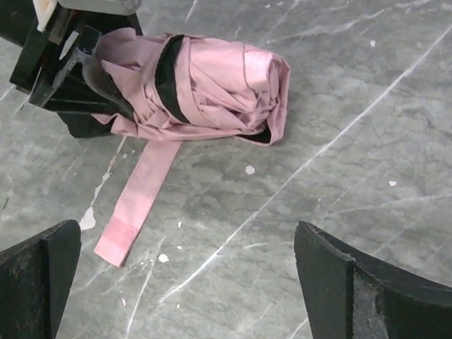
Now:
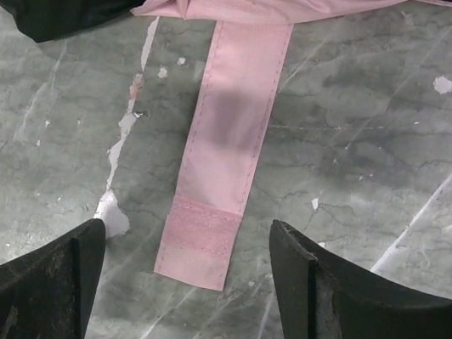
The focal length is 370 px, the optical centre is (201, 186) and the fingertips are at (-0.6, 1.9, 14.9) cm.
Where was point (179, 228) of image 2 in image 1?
[112, 229]
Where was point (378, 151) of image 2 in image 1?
[214, 201]
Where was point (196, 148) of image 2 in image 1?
[129, 191]
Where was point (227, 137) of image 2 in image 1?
[142, 188]
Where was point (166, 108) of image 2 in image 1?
[123, 171]
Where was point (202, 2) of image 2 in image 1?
[142, 132]
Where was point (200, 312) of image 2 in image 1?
[116, 275]
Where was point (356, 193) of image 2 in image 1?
[200, 221]
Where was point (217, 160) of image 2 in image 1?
[135, 198]
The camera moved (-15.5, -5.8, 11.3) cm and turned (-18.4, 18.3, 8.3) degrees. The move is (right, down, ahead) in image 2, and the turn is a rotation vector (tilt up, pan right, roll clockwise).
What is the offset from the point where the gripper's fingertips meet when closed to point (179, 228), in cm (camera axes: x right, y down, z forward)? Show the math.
In image 1: (112, 229)
Lens distortion: small
With the camera's turn undone = (112, 229) rotated by (18.4, -18.3, -8.3) degrees = (-31, 130)
Disparity in x = -31 - 179 = -210 px
Pixels from centre = -31 - 201 = -232 px
Depth = (focal length · move right - pixels from centre · move ahead) / disparity = (370 · (-15.5) - (-232) · 11.3) / (-210) = (-5735 - (-2621.6)) / (-210) = -3113.4 / (-210) = 14.8 cm
Right of the camera = (x - centre x) · depth / focal length = (179 - 201) · 14.8 / 370 = -0.9 cm
Down from the camera = (y - centre y) · depth / focal length = (228 - 186) · 14.8 / 370 = 1.7 cm
Offset = (right, down, depth) - fingertips = (-0.9, 1.7, 14.8) - (-0.6, 1.9, 14.9) = (-0.3, -0.2, -0.1) cm
Between the fingers? yes
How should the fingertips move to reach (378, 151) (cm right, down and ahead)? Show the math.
In image 1: (214, 201)
Lens distortion: small
With the camera's turn undone = (214, 201) rotated by (18.4, -18.3, -8.3) degrees = (83, 84)
Disparity in x = 83 - 378 = -295 px
Pixels from centre = 83 - 201 = -118 px
Depth = (focal length · move right - pixels from centre · move ahead) / disparity = (370 · (-15.5) - (-118) · 11.3) / (-295) = (-5735 - (-1333.4)) / (-295) = -4401.6 / (-295) = 14.9 cm
Right of the camera = (x - centre x) · depth / focal length = (378 - 201) · 14.9 / 370 = 7.1 cm
Down from the camera = (y - centre y) · depth / focal length = (151 - 186) · 14.9 / 370 = -1.4 cm
Offset = (right, down, depth) - fingertips = (7.1, -1.4, 14.9) - (-0.6, 1.9, 14.9) = (7.7, -3.3, 0.0) cm
Between the fingers? no
